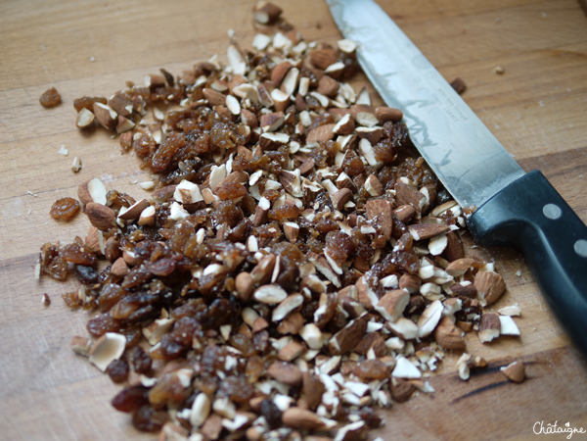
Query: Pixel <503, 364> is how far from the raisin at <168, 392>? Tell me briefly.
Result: ~5.0 in
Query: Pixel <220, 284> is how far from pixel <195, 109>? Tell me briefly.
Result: ~3.8 in
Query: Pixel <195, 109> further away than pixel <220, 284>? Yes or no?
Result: Yes
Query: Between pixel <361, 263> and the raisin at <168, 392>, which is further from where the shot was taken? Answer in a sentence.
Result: It's pixel <361, 263>.
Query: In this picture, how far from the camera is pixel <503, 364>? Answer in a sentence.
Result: The depth is 8.2 in.
